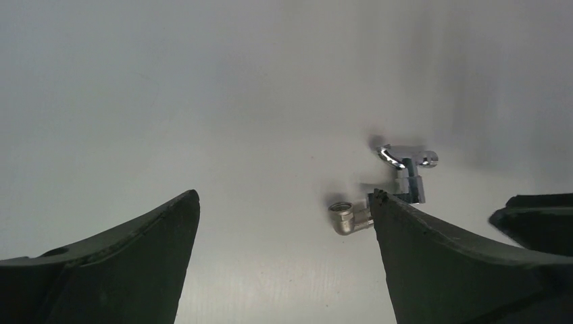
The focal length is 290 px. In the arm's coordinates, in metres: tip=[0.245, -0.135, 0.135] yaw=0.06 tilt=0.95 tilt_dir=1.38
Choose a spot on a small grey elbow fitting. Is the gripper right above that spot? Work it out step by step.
Small grey elbow fitting: pixel (351, 222)
Spot straight below the gripper: (241, 185)
Gap right in the picture ≈ 0.104 m
Gap up in the picture ≈ -0.037 m
Picture right, in the arm's axes = (cos(yaw), sin(yaw)) = (cos(0.06), sin(0.06)) = (0.998, 0.060)
Picture up, in the arm's axes = (-sin(yaw), cos(yaw)) = (-0.060, 0.998)
Move = gap right × picture right + gap up × picture up = 0.104 × (0.998, 0.060) + (-0.037) × (-0.060, 0.998) = (0.106, -0.031) m
New position = tip + move = (0.245, -0.135) + (0.106, -0.031) = (0.351, -0.166) m
Length of the move = √(0.106² + (-0.031)²) = 0.110 m
Lined up (within 0.02 m)? 0.110 ≥ 0.02, so no
